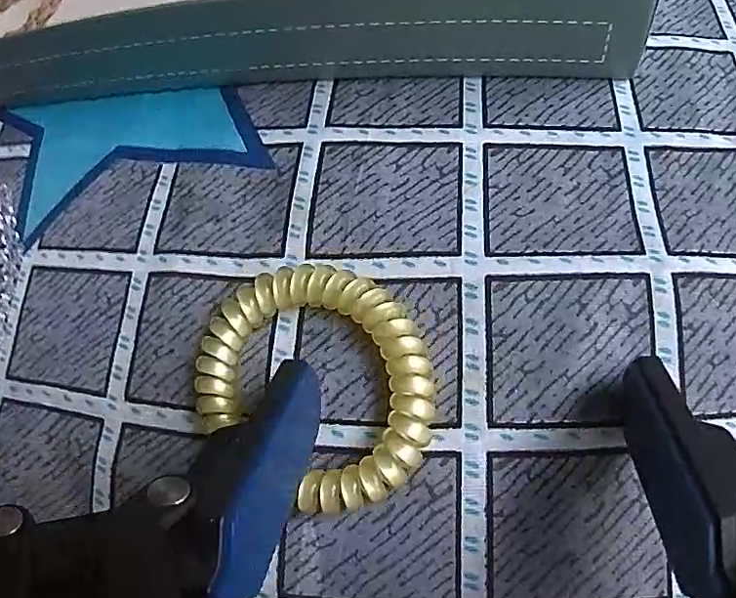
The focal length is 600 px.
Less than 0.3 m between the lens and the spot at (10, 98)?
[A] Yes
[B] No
[A] Yes
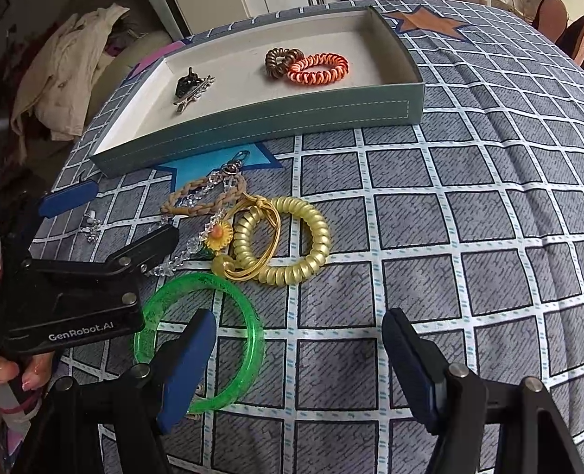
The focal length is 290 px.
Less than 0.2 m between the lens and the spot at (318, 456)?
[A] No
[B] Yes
[B] Yes
